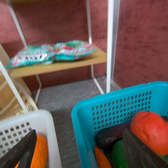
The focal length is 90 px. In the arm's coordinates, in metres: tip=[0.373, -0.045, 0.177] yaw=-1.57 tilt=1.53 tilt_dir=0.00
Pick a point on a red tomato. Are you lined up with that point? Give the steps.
Red tomato: at (153, 132)
Going straight down, the gripper lands at: (83, 165)
Gap right in the image ~ 0.123 m
Gap up in the image ~ 0.044 m
Image right, in the arm's axes = (cos(yaw), sin(yaw)) = (cos(-1.57), sin(-1.57)) = (0.001, -1.000)
Image up, in the arm's axes = (-sin(yaw), cos(yaw)) = (1.000, 0.001)
Move = gap right * image right + gap up * image up = 0.123 * (0.001, -1.000) + 0.044 * (1.000, 0.001) = (0.044, -0.123) m
New position = tip + move = (0.373, -0.045) + (0.044, -0.123) = (0.417, -0.168) m
Distance to move = sqrt(0.044**2 + (-0.123)**2) = 0.131 m
Lined up (within 0.02 m)? 0.131 >= 0.02, so no
